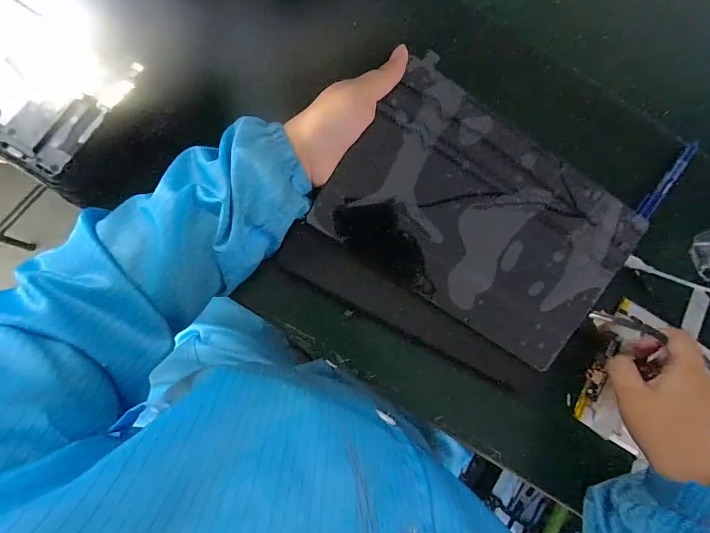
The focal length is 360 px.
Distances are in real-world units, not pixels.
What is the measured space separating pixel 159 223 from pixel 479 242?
9.35 inches

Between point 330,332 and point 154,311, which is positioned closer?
point 154,311

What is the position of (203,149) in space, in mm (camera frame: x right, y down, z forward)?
(-111, -86, 262)

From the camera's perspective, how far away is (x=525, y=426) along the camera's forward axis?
316 millimetres

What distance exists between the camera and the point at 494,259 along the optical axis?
291 mm

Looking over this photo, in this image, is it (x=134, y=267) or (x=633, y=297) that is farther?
(x=633, y=297)

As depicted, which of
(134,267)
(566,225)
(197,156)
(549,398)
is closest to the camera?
(134,267)

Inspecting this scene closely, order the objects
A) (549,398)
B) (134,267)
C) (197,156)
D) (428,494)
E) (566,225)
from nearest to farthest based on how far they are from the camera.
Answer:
(428,494), (134,267), (197,156), (566,225), (549,398)

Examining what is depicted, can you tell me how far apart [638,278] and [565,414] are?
15.0 centimetres

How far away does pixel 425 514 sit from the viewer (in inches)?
7.34

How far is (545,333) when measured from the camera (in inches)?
11.83

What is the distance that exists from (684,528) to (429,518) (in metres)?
0.208

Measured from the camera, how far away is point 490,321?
0.299m

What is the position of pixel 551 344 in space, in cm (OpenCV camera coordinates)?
(16.6, 6.6, 30.1)

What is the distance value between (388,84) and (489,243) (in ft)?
0.482

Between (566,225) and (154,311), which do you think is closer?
(154,311)

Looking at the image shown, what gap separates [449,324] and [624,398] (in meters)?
0.151

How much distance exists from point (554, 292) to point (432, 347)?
4.37 inches

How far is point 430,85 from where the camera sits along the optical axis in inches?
10.81

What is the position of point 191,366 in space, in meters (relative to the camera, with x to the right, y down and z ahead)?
(-0.206, 0.126, 0.450)

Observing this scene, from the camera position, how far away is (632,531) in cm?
27.1

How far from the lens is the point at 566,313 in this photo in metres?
0.298

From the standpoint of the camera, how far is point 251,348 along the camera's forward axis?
18.57 inches
